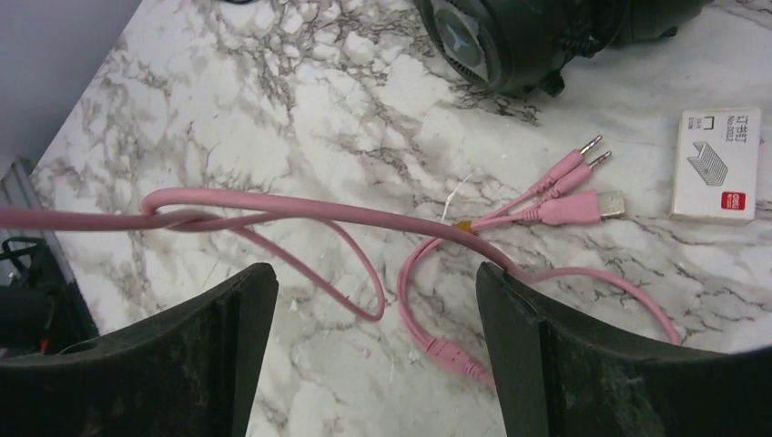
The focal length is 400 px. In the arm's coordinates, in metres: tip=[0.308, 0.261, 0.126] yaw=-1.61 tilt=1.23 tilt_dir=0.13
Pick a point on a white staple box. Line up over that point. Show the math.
White staple box: pixel (719, 164)
Spot straight below the gripper: (455, 301)
Gap right in the picture ~ 0.138 m
Gap up in the picture ~ 0.054 m
Picture right, in the arm's axes = (cos(yaw), sin(yaw)) = (cos(-1.61), sin(-1.61)) = (-0.039, -0.999)
Picture up, in the arm's axes = (-sin(yaw), cos(yaw)) = (0.999, -0.039)
Move = gap right * picture right + gap up * picture up = 0.138 * (-0.039, -0.999) + 0.054 * (0.999, -0.039) = (0.049, -0.140) m
Goal = tip + move = (0.308, 0.261) + (0.049, -0.140) = (0.357, 0.121) m
Length of the move = sqrt(0.049**2 + (-0.140)**2) = 0.148 m
Lined up already (within 0.02 m)? 0.148 >= 0.02, so no
